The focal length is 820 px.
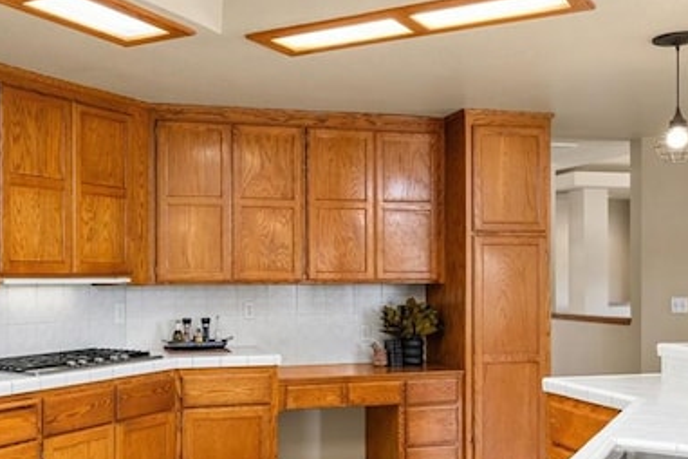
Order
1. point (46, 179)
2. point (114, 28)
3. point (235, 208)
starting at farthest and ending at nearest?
point (235, 208) → point (46, 179) → point (114, 28)

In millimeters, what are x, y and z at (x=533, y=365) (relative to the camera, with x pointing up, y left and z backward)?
(-863, -1193, -5214)

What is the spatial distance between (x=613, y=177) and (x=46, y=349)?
684cm

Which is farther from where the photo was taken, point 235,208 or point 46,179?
point 235,208

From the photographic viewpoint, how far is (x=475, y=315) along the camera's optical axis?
5120mm

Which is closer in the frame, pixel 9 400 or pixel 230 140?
pixel 9 400

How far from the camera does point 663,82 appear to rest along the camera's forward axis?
4.45 m

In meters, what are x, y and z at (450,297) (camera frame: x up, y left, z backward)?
(-0.44, -0.68, -5.31)

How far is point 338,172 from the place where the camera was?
17.1 feet

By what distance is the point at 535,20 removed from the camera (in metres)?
3.30

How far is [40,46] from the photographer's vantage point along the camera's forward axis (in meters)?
3.55

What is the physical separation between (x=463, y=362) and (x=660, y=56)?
213 centimetres

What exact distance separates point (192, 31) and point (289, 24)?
391mm

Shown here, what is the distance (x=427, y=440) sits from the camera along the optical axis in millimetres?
5014

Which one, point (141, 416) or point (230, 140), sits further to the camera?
point (230, 140)

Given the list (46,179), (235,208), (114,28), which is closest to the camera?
(114,28)

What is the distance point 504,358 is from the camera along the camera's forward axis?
5.16m

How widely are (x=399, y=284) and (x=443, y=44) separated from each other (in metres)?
2.28

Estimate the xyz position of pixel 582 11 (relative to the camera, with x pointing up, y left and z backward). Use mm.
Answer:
(819, -897, -3185)

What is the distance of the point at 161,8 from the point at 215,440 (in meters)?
2.50

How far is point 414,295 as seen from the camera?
5701 millimetres

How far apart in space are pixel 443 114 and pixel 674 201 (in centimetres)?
212

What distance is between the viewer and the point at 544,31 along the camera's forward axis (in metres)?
3.48
